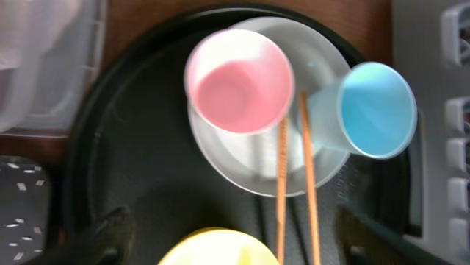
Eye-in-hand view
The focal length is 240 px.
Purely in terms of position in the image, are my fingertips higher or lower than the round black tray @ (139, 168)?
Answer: lower
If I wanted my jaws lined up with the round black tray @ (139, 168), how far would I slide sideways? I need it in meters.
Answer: 0.094 m left
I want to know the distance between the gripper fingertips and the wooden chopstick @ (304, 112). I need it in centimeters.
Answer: 16.6 cm
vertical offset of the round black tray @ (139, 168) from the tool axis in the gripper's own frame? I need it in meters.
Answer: 0.062 m down
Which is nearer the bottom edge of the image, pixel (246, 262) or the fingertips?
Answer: pixel (246, 262)
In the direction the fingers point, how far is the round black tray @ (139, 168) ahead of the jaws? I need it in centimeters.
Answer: 12.5 cm
